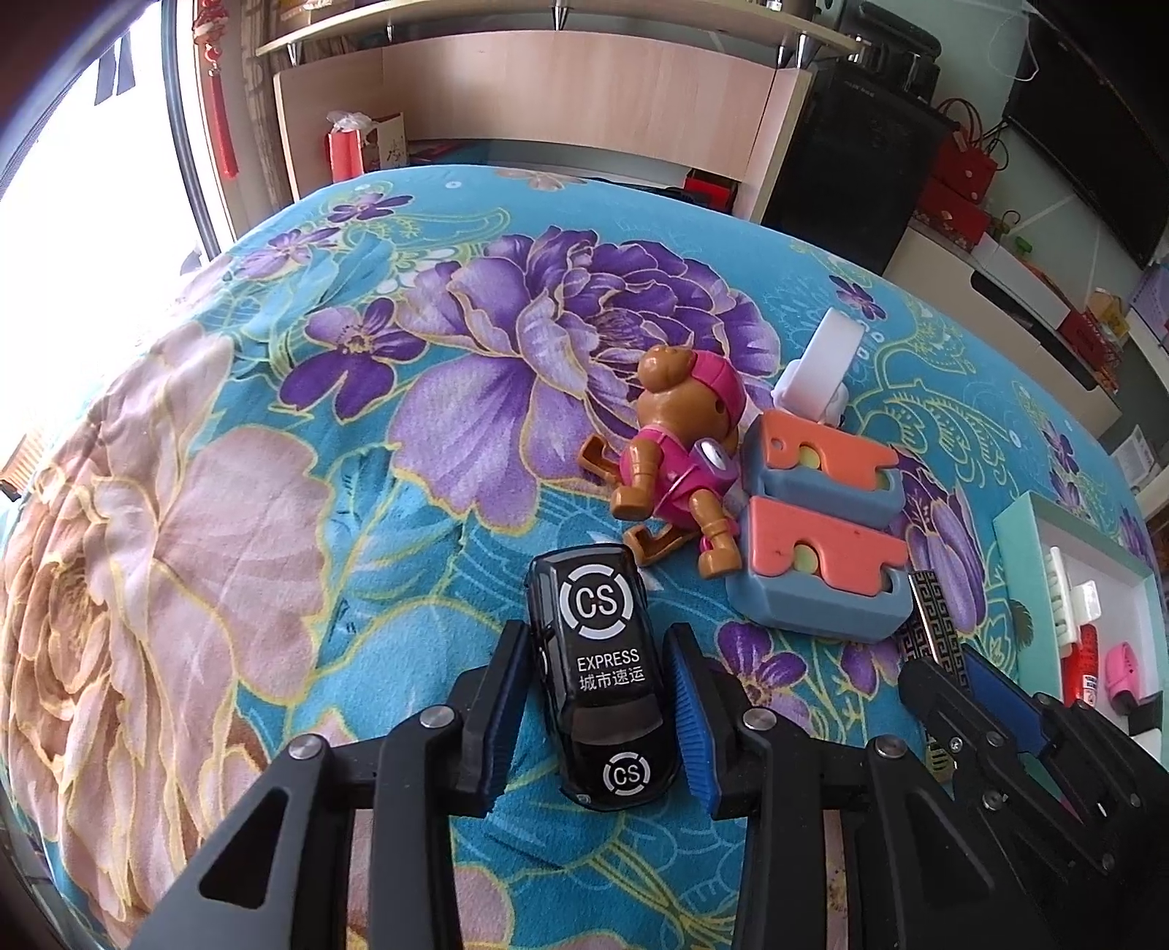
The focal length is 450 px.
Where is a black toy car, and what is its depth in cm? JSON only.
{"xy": [611, 704], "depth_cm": 9.7}
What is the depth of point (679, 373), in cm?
13.9
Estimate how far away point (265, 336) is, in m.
0.162
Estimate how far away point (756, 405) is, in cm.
18.6
